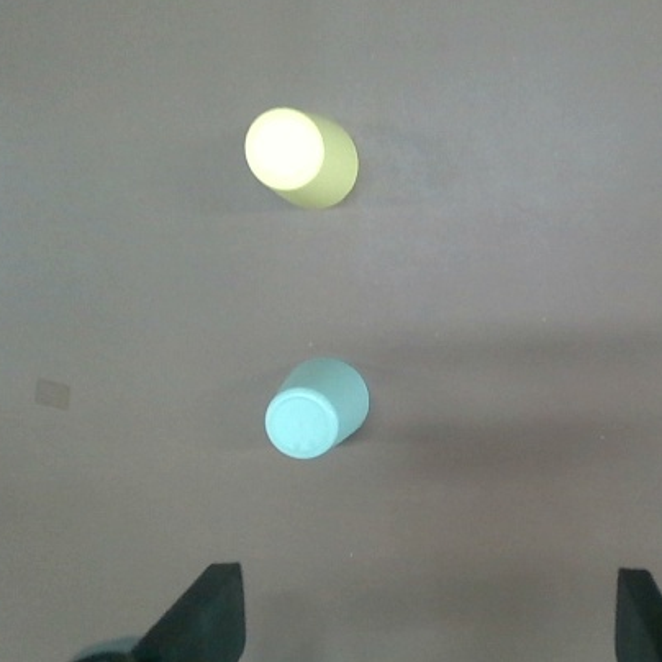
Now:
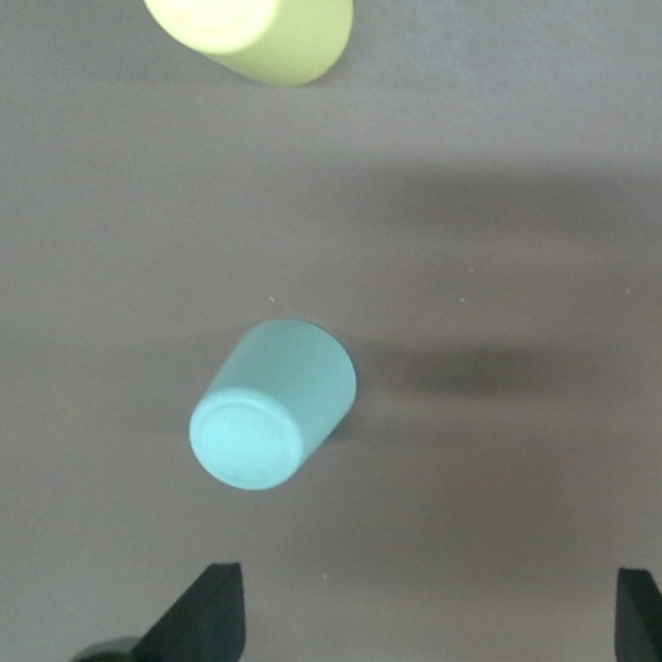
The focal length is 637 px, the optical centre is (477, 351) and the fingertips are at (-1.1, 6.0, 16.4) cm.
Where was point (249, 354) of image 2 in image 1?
[301, 375]
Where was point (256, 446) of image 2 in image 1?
[309, 425]
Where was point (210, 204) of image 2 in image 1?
[271, 285]
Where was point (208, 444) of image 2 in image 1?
[277, 424]
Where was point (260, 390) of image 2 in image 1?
[312, 388]
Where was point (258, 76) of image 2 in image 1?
[303, 204]
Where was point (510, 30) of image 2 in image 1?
[452, 167]
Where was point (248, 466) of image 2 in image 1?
[303, 439]
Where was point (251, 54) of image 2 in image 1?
[302, 191]
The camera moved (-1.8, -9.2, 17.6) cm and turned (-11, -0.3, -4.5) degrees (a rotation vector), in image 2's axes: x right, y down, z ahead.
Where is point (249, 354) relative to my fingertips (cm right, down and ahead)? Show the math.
In image 1: (301, 375)
Lens distortion: small
Without the rotation = (301, 375) rotated by (11, 0.3, 4.5) degrees = (306, 238)
Disparity in y = 238 - 354 = -116 px
Pixels from centre = 238 - 351 = -113 px
Depth = (focal length * move down - pixels from centre * move ahead) / disparity = (637 * (-9.2) - (-113) * 17.6) / (-116) = (-5860.4 - (-1988.8)) / (-116) = -3871.6 / (-116) = 33.4 cm
Right of the camera = (x - centre x) * depth / focal length = (249 - 477) * 33.4 / 637 = -12.0 cm
Down from the camera = (y - centre y) * depth / focal length = (354 - 351) * 33.4 / 637 = 0.2 cm
From the fingertips = (right, down, depth) - fingertips = (-12.0, 0.2, 33.4) - (-1.1, 6.0, 16.4) = (-10.9, -5.8, 17.0) cm
Between the fingers? no
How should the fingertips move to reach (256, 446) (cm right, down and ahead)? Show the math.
In image 1: (309, 425)
Lens distortion: small
Without the rotation = (309, 425) rotated by (11, 0.3, 4.5) degrees = (312, 289)
Disparity in y = 289 - 446 = -157 px
Pixels from centre = 289 - 351 = -62 px
Depth = (focal length * move down - pixels from centre * move ahead) / disparity = (637 * (-9.2) - (-62) * 17.6) / (-157) = (-5860.4 - (-1091.2)) / (-157) = -4769.2 / (-157) = 30.4 cm
Right of the camera = (x - centre x) * depth / focal length = (256 - 477) * 30.4 / 637 = -10.5 cm
Down from the camera = (y - centre y) * depth / focal length = (446 - 351) * 30.4 / 637 = 4.5 cm
From the fingertips = (right, down, depth) - fingertips = (-10.5, 4.5, 30.4) - (-1.1, 6.0, 16.4) = (-9.4, -1.5, 14.0) cm
Between the fingers? no
